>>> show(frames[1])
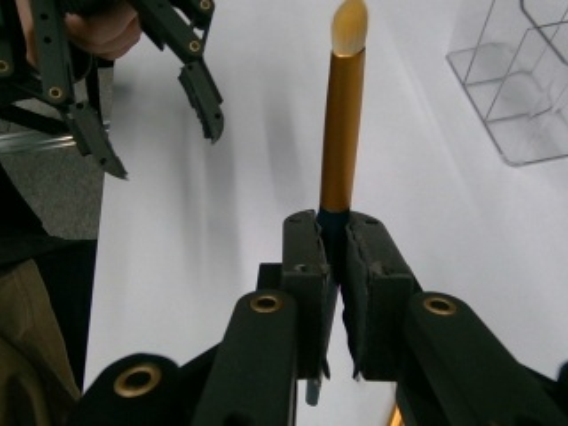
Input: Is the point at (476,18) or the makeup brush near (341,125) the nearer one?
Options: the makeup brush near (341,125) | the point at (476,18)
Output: the makeup brush near (341,125)
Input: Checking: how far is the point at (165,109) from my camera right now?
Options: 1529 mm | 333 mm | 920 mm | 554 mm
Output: 333 mm
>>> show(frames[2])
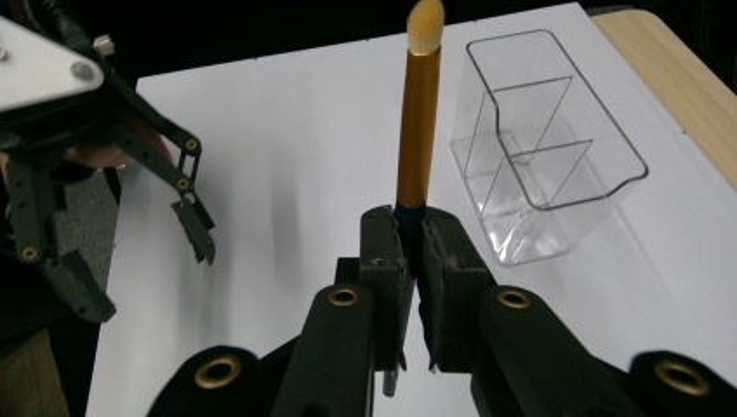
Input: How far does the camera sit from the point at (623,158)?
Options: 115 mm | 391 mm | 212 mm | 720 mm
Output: 212 mm
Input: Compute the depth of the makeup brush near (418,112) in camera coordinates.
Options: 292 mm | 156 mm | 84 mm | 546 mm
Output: 84 mm
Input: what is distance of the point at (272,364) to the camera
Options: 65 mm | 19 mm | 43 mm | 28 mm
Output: 65 mm
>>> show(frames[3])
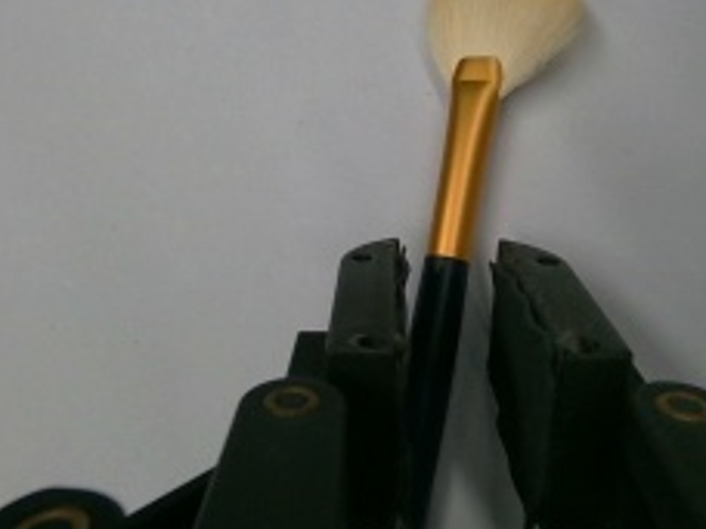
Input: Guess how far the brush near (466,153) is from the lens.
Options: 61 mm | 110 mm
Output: 110 mm
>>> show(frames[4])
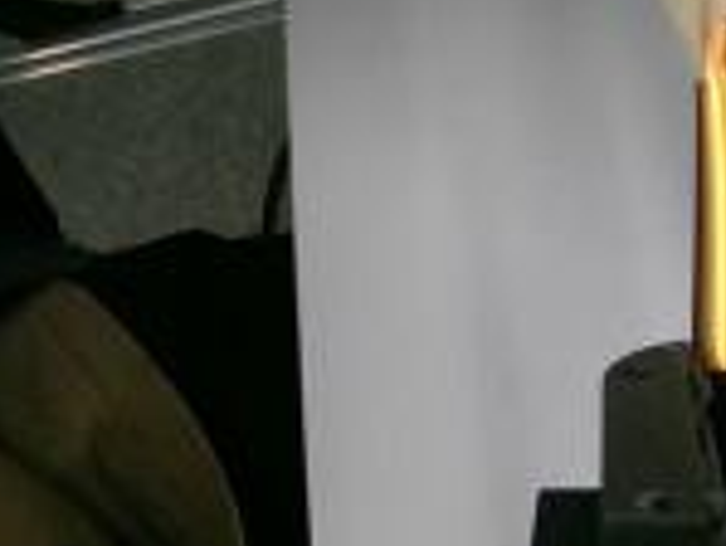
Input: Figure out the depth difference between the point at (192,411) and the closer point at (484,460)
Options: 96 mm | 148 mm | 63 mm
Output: 148 mm
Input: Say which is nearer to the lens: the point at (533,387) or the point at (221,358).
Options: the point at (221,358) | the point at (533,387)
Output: the point at (533,387)
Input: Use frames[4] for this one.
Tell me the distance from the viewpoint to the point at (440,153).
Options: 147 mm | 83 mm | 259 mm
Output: 259 mm
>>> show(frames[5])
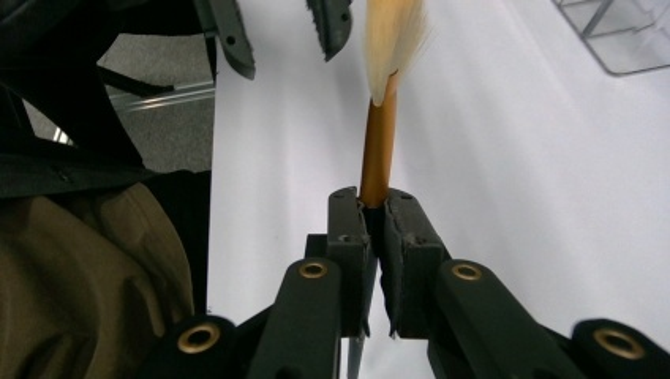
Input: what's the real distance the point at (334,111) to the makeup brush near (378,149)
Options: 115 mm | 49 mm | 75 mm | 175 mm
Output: 175 mm
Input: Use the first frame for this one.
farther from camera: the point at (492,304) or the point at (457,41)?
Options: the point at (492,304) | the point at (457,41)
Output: the point at (457,41)
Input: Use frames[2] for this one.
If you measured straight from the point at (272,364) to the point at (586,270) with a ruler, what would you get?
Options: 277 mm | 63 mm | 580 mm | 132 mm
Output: 277 mm
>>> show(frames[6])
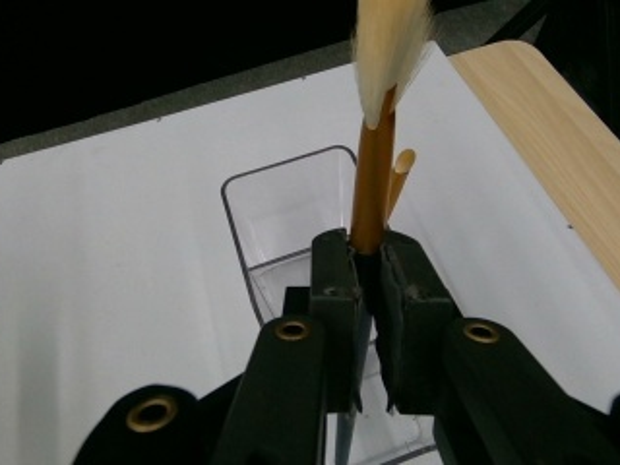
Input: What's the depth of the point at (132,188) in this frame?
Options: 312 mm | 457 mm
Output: 312 mm
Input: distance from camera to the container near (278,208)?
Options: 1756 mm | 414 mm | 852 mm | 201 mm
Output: 201 mm
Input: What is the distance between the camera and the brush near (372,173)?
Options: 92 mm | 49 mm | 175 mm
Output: 92 mm
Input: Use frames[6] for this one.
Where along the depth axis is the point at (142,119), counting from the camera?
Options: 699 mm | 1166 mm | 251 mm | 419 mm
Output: 1166 mm
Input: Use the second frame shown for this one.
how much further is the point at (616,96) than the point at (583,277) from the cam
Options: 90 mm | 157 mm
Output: 90 mm
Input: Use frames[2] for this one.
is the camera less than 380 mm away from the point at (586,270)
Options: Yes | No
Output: Yes
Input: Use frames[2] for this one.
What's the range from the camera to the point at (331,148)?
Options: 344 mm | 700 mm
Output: 344 mm
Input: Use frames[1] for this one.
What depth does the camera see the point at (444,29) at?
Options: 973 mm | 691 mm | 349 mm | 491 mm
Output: 349 mm
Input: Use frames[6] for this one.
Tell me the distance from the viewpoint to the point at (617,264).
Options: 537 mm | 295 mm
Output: 295 mm
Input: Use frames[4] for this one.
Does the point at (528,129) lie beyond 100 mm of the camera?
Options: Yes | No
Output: Yes
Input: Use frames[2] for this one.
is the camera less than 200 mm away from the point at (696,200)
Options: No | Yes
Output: No
